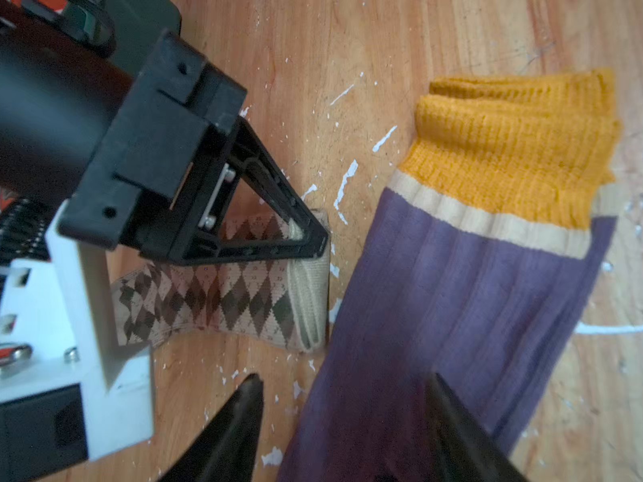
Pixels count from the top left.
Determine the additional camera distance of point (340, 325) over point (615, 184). about 2.2 in
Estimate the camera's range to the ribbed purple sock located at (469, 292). about 4.5 in
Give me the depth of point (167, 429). about 9.9 in
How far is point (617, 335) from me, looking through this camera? about 3.7 in
